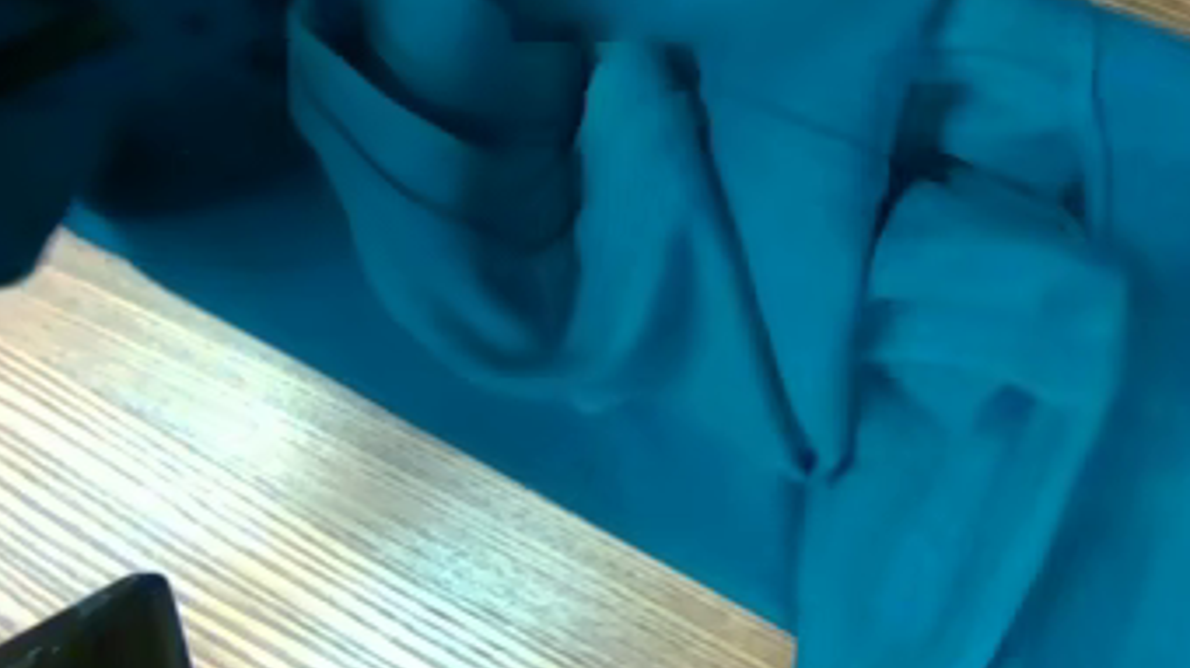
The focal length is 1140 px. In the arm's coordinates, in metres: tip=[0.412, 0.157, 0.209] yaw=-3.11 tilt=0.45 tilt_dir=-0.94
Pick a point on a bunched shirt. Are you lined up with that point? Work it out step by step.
Bunched shirt: at (680, 190)
Spot straight below the gripper: (941, 328)
Gap right in the picture ≈ -0.060 m
Gap up in the picture ≈ 0.032 m
Picture right, in the arm's axes = (cos(yaw), sin(yaw)) = (cos(-3.11), sin(-3.11)) = (-1.000, -0.032)
Picture up, in the arm's axes = (-sin(yaw), cos(yaw)) = (0.032, -1.000)
Move = gap right × picture right + gap up × picture up = -0.060 × (-1.000, -0.032) + 0.032 × (0.032, -1.000) = (0.061, -0.030) m
Target = tip + move = (0.412, 0.157) + (0.061, -0.030) = (0.473, 0.127) m
Distance to move = √(0.061² + (-0.030)²) = 0.068 m
Lined up (within 0.02 m)? 0.068 ≥ 0.02, so no
